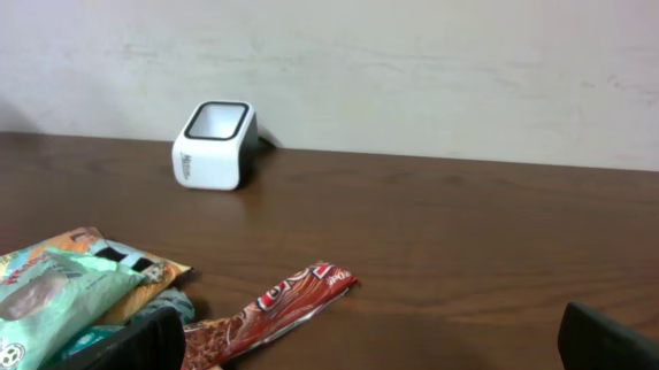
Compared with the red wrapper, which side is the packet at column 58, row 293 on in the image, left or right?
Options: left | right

left

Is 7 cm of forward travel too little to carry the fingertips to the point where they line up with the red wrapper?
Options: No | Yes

Yes

